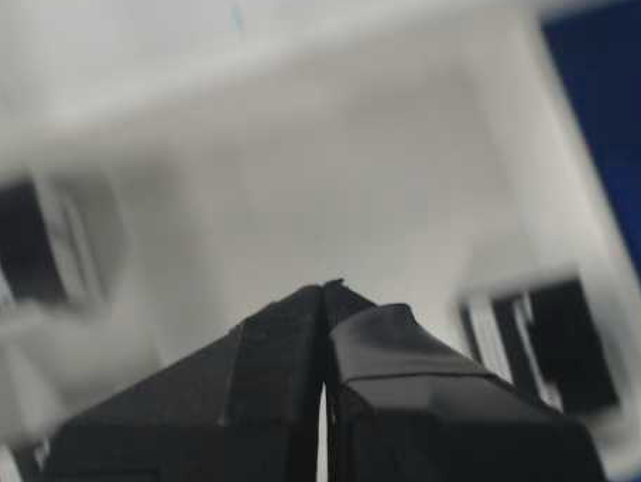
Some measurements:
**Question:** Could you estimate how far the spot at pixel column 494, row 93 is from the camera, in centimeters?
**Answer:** Approx. 41.9 centimeters.

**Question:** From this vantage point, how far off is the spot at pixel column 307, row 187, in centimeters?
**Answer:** Approx. 41.8 centimeters.

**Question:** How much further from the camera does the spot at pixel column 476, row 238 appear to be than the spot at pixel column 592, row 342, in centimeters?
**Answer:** Approx. 6.6 centimeters.

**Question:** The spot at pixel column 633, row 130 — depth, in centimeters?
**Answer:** Approx. 41.5 centimeters.

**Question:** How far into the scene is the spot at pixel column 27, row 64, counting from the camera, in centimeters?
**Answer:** Approx. 35.6 centimeters.

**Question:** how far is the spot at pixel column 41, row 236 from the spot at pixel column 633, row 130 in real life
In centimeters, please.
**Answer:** Approx. 26.0 centimeters.

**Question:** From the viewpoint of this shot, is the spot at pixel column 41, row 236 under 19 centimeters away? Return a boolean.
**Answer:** False

